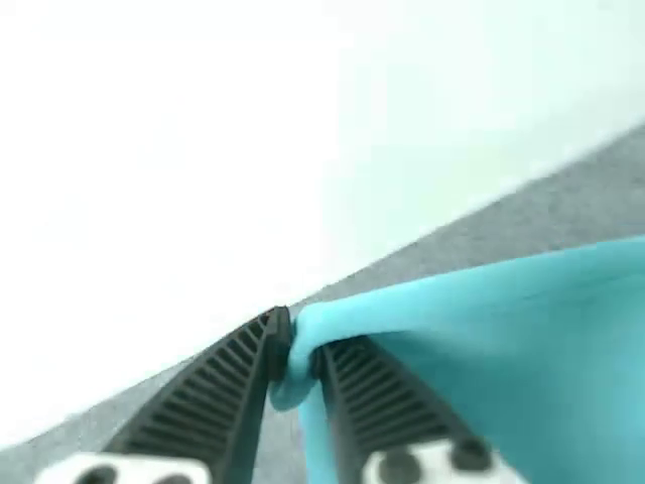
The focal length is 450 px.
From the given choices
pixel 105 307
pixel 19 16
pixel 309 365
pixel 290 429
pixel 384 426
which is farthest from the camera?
pixel 105 307

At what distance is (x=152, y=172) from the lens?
34.4 cm

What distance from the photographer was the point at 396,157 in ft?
1.282

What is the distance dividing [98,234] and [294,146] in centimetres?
17.1

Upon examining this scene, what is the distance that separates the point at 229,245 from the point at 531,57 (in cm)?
29.4

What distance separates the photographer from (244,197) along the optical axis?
14.83 inches

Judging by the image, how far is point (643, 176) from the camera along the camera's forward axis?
385 millimetres

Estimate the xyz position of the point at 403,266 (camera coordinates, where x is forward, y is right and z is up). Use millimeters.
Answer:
(423, 76, -21)

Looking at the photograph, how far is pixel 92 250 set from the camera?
372mm

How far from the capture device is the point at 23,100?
0.295 meters

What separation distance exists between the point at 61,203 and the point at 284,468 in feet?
0.849

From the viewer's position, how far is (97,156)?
1.072ft

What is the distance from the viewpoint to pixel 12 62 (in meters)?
0.281

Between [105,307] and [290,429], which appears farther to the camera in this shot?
[105,307]

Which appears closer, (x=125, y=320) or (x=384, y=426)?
(x=384, y=426)

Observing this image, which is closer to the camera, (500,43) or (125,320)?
(500,43)

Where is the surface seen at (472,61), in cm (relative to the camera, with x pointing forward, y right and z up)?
(35.6, 11.7, 14.2)

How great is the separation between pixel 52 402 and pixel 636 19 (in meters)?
0.645

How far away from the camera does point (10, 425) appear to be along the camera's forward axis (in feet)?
1.574

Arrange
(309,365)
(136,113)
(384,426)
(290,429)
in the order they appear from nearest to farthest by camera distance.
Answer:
(384,426) < (309,365) < (136,113) < (290,429)

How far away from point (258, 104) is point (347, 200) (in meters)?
0.117

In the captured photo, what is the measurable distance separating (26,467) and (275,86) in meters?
0.439

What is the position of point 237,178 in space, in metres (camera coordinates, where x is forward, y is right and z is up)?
(0.365, -0.067, 0.052)
